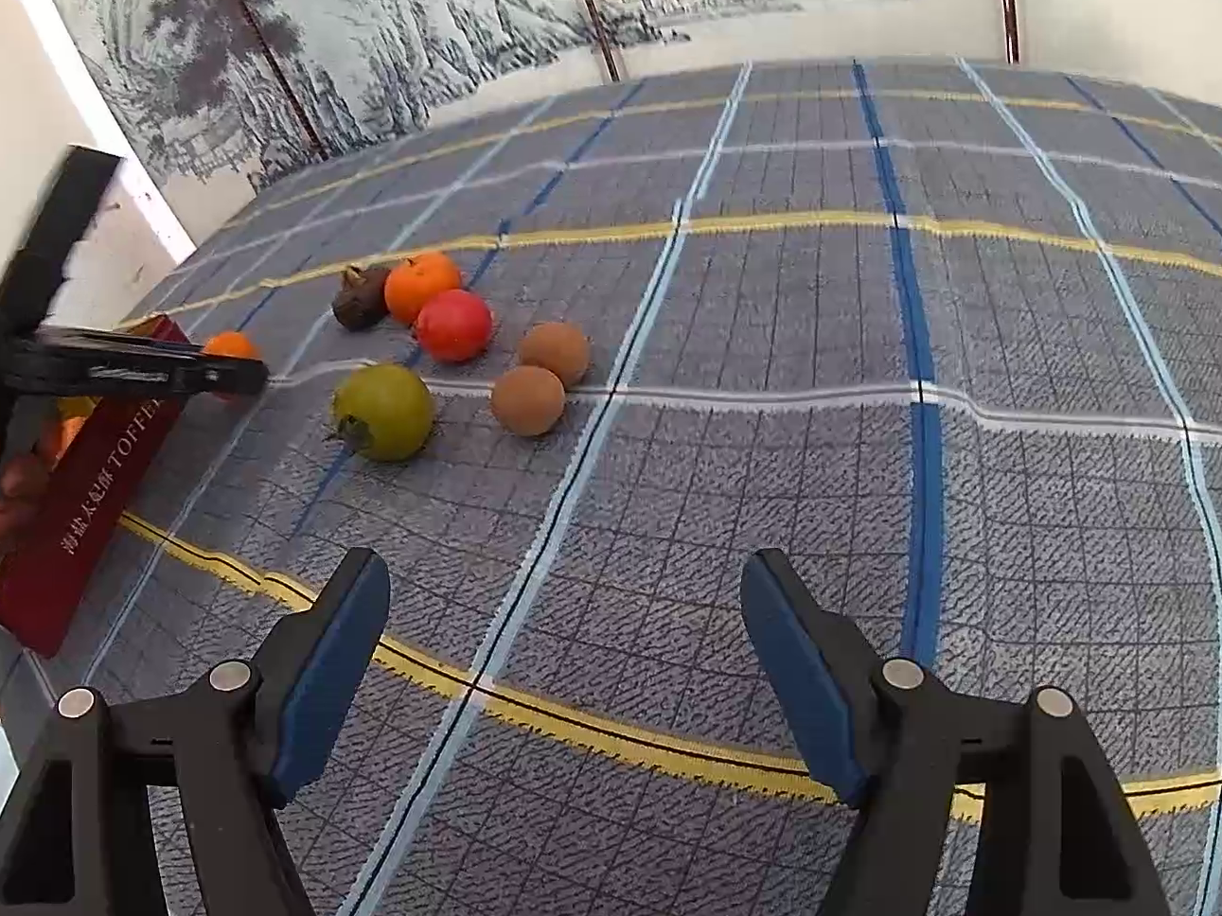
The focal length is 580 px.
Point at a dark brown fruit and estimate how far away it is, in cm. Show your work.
Position in the image: (359, 305)
Edge pixels: (358, 330), (361, 269)
Size in pixels = √((361 - 358)² + (330 - 269)²) = 61 px
Actual size ≈ 3.3 cm
Depth = focal length · actual size / size in pixels = 580 · 3.3 / 61 = 31.4 cm
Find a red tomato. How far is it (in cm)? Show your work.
Position in the image: (453, 326)
Edge pixels: (421, 309), (488, 342)
Size in pixels = √((488 - 421)² + (342 - 309)²) = 75 px
Actual size ≈ 3.1 cm
Depth = focal length · actual size / size in pixels = 580 · 3.1 / 75 = 24.0 cm
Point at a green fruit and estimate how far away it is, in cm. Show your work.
Position in the image: (380, 407)
Edge pixels: (383, 363), (383, 460)
Size in pixels = 460 - 363 = 97 px
Actual size ≈ 3.4 cm
Depth = focal length · actual size / size in pixels = 580 · 3.4 / 97 = 20.3 cm
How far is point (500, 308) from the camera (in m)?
0.27
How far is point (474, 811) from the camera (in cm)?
11.4
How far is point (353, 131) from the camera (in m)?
0.79
